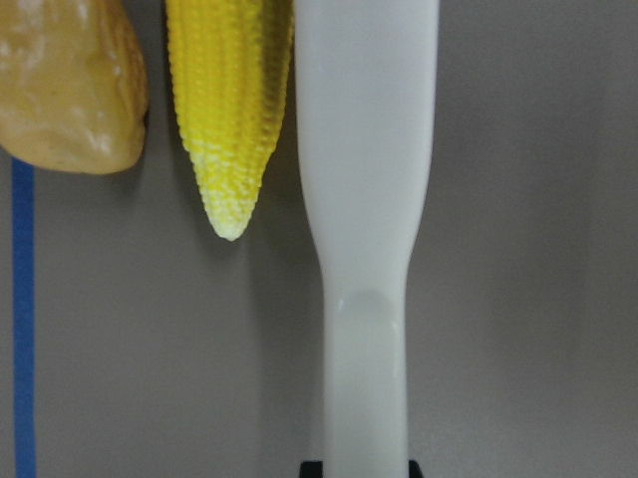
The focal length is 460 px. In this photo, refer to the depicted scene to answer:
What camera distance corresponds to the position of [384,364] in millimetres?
122

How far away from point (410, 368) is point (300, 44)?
0.15 meters

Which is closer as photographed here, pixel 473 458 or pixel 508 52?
pixel 508 52

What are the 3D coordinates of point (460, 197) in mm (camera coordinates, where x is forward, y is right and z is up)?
(202, 61, 18)

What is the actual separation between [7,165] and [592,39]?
258 mm

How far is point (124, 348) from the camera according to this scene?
213mm

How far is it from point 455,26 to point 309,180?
117 millimetres

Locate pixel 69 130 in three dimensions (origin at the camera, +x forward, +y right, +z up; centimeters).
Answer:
(16.1, -8.8, 3.7)

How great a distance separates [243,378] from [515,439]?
0.432ft

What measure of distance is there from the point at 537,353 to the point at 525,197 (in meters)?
0.07

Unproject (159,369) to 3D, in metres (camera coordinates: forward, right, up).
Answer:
(0.215, -0.075, -0.062)

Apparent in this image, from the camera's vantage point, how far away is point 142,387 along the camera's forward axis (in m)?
0.22

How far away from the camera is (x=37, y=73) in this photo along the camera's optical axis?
0.509ft

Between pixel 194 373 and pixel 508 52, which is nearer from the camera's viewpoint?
pixel 508 52

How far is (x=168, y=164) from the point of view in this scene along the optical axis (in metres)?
0.20

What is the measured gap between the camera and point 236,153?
166 mm

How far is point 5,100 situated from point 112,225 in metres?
0.07

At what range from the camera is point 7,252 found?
0.680ft

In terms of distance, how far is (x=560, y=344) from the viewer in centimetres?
21.2

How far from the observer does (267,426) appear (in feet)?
0.71
